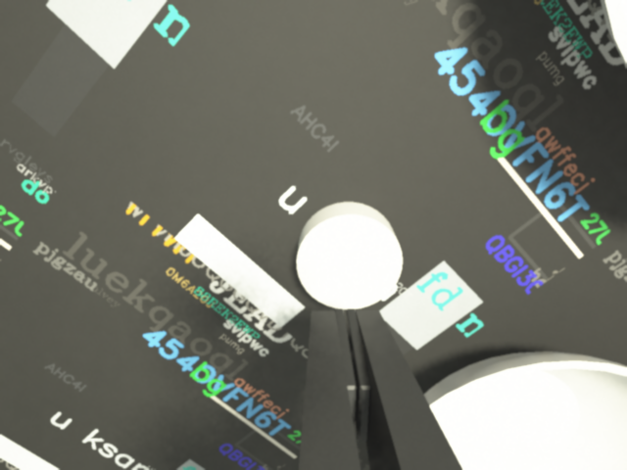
### Could you work out how far sideways the hand needs to shift to line up with the bowl at (535, 412), in meters? Roughly is fine.
0.10 m to the right

### Straight-line distance, gripper fingertips to the cap, in meters? Roughly is fine.
0.04 m

### Lateral offset direction of pixel (445, 12) relative to the TCP: left or right?
Right

### What's the hand-relative offset to pixel (524, 85), in meters? Roughly is fine.
0.06 m to the right, 0.06 m up and 0.05 m forward

### Along the approach direction, how far must the gripper still advance to reach pixel (445, 12), in meters? Roughly is fine.
0.05 m

### To line the tool tip up with the bowl at (535, 412), do you move up or down in the image?
Down

